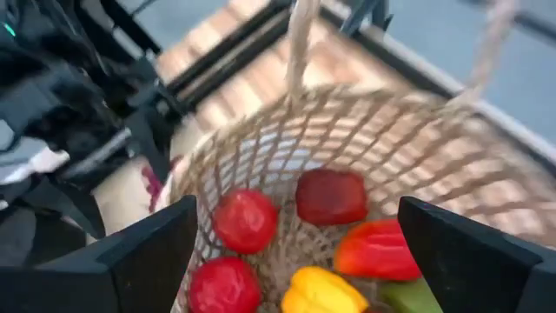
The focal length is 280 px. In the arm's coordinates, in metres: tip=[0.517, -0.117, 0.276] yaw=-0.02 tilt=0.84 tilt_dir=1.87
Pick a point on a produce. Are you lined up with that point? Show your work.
Produce: at (346, 240)
Going straight down, the gripper lands at: (353, 259)
Error right in the image ~ -0.006 m
Error up in the image ~ 0.020 m
Image right, in the arm's axes = (cos(yaw), sin(yaw)) = (cos(-0.02), sin(-0.02)) = (1.000, -0.020)
Image up, in the arm's axes = (-sin(yaw), cos(yaw)) = (0.020, 1.000)
Move = error right * image right + error up * image up = -0.006 * (1.000, -0.020) + 0.020 * (0.020, 1.000) = (-0.006, 0.020) m
New position = tip + move = (0.517, -0.117) + (-0.006, 0.020) = (0.511, -0.097) m
Length of the move = sqrt((-0.006)**2 + 0.020**2) = 0.021 m
Lined up (within 0.02 m)? 0.021 >= 0.02, so no
